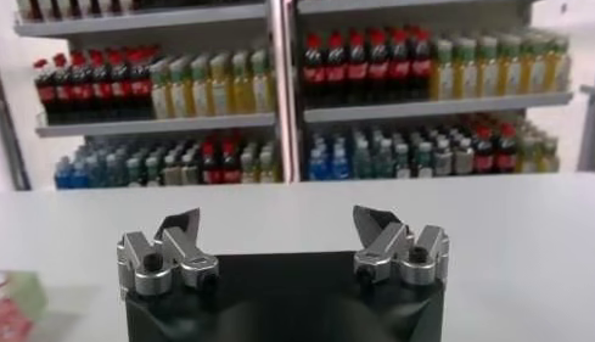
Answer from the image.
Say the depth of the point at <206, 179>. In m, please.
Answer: Its depth is about 1.48 m.
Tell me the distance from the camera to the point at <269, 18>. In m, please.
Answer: I'd estimate 1.20 m.
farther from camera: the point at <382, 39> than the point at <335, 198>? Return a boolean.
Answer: True
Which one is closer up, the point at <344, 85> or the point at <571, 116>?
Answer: The point at <344, 85> is the nearer one.
